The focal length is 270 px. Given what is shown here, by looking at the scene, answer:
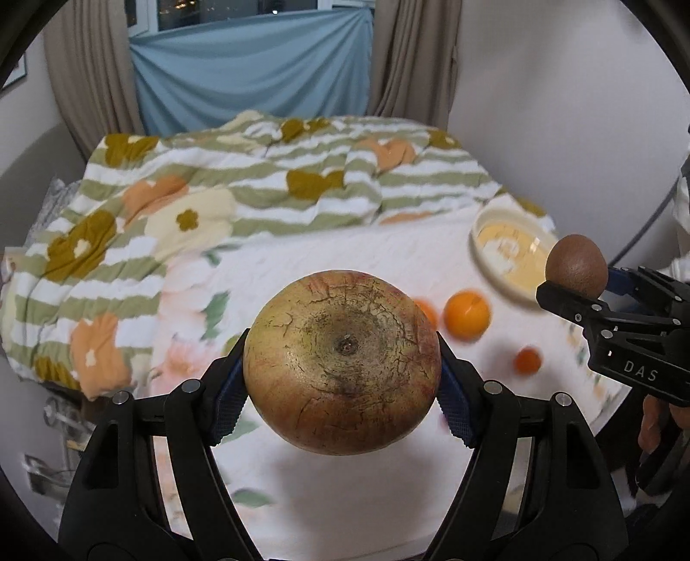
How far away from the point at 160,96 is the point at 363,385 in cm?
162.7

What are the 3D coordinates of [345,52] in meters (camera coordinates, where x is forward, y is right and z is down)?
(1.100, 0.013, -1.142)

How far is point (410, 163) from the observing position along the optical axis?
91.0 cm

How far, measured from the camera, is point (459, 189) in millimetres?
809

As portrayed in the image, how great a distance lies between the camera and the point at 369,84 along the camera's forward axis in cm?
124.7

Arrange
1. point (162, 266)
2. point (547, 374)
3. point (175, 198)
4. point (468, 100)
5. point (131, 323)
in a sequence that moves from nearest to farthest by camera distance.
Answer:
point (547, 374) → point (131, 323) → point (162, 266) → point (175, 198) → point (468, 100)

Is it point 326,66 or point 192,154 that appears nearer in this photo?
point 192,154

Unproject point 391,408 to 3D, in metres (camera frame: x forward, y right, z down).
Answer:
(0.066, 0.014, 0.041)

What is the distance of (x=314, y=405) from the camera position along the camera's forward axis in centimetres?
6.4

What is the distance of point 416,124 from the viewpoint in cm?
118.5

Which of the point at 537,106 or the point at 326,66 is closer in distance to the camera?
the point at 537,106

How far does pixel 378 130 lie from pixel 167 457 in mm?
1247

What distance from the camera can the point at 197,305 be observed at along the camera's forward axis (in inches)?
11.71

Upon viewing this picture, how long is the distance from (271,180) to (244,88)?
33.81 inches

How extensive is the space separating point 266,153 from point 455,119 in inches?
39.58

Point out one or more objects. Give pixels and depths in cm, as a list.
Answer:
- apple (342,362): 7.0 cm

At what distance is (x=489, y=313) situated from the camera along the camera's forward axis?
263mm

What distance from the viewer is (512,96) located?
776 mm
